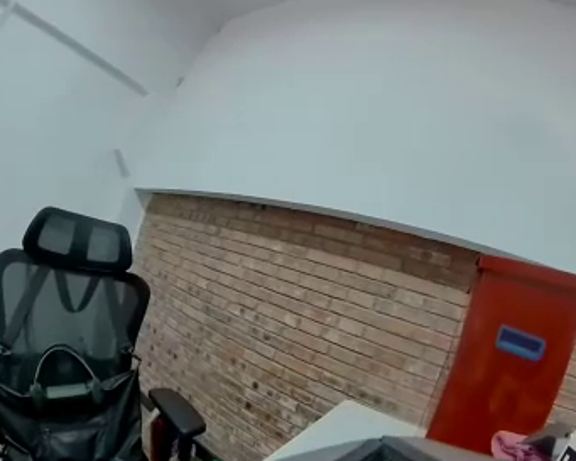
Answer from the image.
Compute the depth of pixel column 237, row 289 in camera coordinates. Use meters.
1.321 meters.
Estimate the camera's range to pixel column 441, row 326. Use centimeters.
73.4 centimeters.
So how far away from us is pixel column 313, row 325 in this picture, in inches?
40.1 inches.
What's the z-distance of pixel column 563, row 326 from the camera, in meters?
0.211 meters.
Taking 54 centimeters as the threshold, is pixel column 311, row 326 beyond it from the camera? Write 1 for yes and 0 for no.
1
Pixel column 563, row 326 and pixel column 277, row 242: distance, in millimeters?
1151 millimeters.
